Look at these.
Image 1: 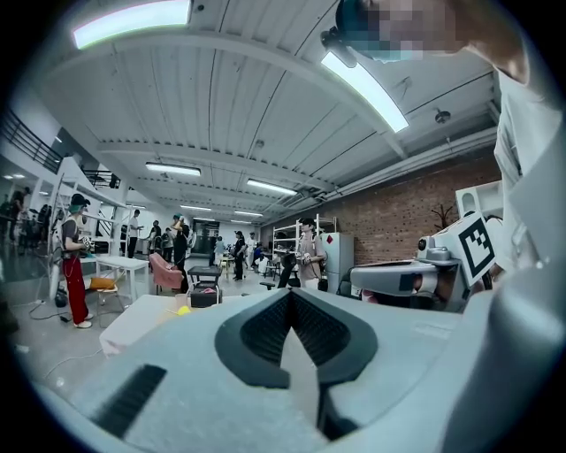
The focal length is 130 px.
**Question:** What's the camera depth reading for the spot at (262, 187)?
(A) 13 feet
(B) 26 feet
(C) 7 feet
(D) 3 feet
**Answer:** A

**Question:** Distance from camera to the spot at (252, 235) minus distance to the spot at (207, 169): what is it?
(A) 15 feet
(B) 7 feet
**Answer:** B

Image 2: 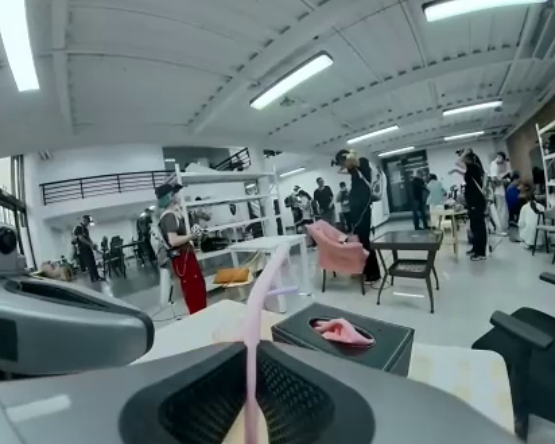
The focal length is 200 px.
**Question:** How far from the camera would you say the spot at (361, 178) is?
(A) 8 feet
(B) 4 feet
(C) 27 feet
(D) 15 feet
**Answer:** A

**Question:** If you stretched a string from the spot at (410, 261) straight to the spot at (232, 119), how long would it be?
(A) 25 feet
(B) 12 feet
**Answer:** B

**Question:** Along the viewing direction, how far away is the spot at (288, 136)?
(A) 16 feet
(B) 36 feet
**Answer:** A

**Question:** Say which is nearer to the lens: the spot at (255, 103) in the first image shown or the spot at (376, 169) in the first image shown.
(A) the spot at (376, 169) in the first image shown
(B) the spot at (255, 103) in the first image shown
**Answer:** B

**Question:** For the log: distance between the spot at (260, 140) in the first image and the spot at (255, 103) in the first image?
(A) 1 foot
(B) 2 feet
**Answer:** B

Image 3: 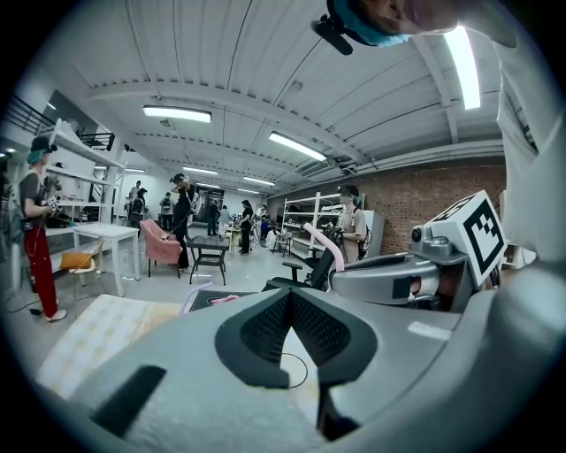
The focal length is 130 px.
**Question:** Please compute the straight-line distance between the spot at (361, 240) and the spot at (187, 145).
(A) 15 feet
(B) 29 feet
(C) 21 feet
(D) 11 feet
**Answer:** A

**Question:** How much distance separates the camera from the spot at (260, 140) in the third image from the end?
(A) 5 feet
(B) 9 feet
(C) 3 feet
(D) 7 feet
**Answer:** D

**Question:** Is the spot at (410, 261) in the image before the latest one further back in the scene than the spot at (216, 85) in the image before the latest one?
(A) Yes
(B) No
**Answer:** B

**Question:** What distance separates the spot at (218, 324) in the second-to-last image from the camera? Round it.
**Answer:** 2 feet

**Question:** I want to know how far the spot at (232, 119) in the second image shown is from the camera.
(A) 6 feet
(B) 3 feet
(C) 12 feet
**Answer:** C

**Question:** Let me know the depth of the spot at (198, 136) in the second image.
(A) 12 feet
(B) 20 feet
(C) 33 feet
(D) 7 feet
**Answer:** A

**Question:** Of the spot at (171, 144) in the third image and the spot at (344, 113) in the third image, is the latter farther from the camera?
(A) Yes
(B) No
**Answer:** B

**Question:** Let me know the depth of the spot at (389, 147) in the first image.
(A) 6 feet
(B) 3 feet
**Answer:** A

